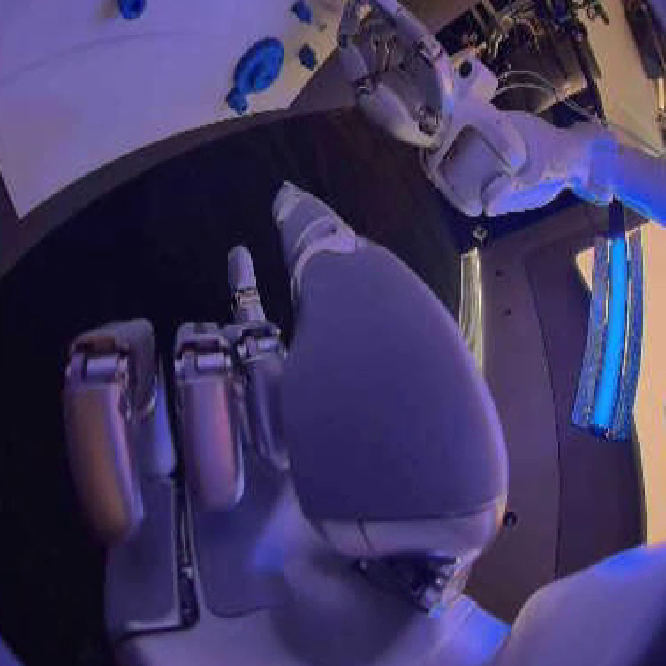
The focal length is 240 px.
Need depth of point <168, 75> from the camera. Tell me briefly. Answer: I'd say 110 millimeters.
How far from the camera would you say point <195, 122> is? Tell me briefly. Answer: It's 188 millimeters away.
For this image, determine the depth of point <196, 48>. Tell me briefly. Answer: That's 109 millimeters.
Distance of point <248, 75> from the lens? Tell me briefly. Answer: Maybe 171 millimeters.
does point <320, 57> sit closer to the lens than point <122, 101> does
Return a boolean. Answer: false
